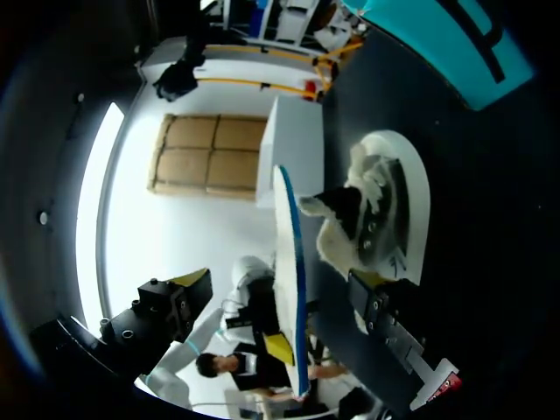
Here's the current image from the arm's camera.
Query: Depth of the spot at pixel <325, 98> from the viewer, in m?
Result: Around 0.47 m.
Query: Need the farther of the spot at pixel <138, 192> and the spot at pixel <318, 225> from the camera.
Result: The spot at pixel <138, 192>.
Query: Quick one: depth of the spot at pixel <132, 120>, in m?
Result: Around 1.48 m.
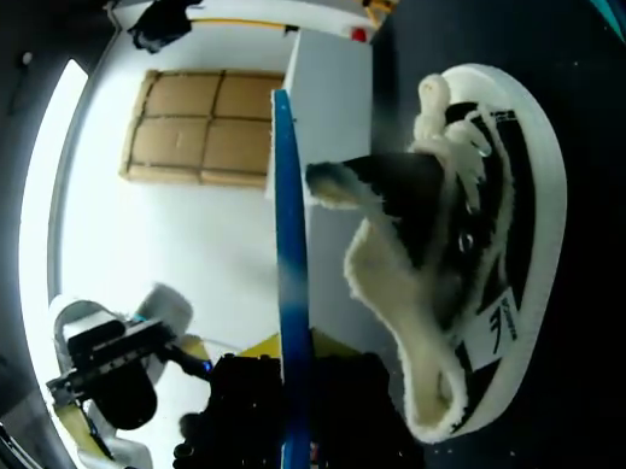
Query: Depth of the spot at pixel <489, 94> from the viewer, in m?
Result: Around 0.10 m.
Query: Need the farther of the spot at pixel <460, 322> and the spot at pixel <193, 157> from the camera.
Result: The spot at pixel <193, 157>.
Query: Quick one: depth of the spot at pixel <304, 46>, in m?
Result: Around 0.36 m.
